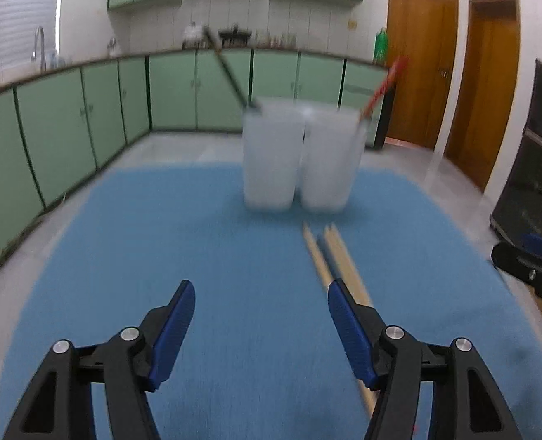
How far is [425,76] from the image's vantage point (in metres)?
2.002

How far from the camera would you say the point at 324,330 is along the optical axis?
188mm

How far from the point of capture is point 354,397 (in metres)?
0.141

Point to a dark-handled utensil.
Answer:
[230,76]

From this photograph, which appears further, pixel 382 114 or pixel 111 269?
pixel 382 114

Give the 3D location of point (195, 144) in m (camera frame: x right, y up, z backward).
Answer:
(-0.589, 0.595, -1.867)

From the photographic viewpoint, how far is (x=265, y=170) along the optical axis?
282 mm

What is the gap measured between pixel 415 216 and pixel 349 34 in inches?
94.82

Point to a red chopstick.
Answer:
[383,85]

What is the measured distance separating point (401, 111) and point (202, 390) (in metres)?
2.882

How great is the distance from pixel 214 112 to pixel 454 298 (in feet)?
6.981

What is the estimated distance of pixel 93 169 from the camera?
1.329m

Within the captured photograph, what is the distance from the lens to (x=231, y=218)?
297mm

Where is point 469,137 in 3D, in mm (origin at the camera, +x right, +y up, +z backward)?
(2182, 888, -2038)

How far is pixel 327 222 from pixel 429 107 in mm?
2828

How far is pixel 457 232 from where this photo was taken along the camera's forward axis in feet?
1.044

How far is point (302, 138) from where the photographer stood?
262 millimetres

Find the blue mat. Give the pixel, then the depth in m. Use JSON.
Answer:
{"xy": [220, 266], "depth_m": 0.236}

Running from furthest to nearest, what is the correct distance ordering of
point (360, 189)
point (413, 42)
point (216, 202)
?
point (413, 42) → point (360, 189) → point (216, 202)

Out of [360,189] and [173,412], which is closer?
[173,412]
